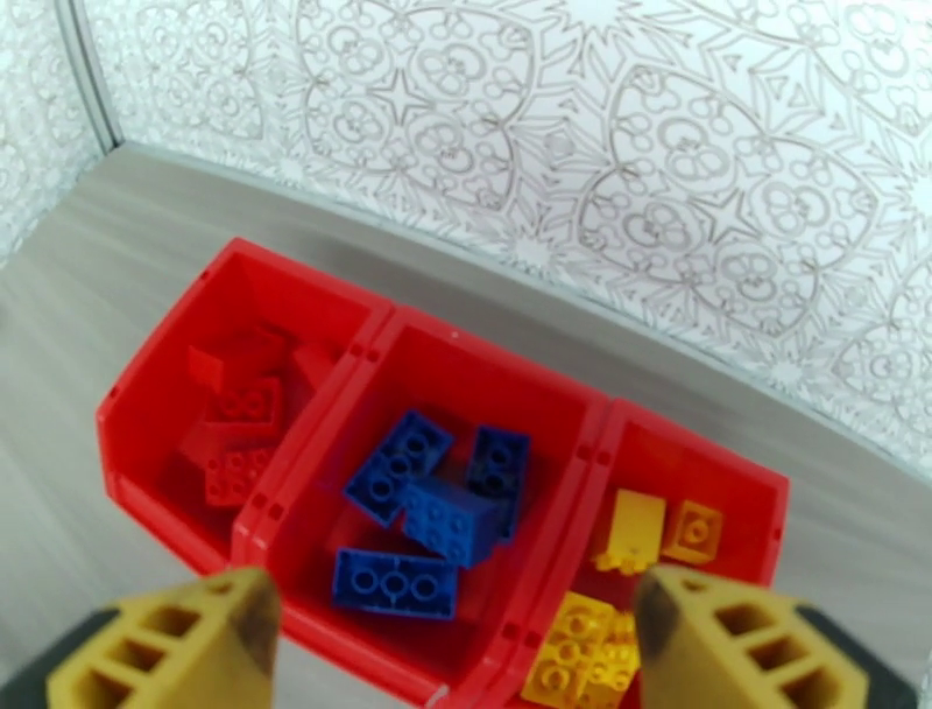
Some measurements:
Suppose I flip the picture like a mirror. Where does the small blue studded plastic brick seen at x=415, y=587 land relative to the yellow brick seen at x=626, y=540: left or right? right
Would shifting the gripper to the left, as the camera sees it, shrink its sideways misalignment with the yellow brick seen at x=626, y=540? no
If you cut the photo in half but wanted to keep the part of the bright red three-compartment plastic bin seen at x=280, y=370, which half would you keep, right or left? left
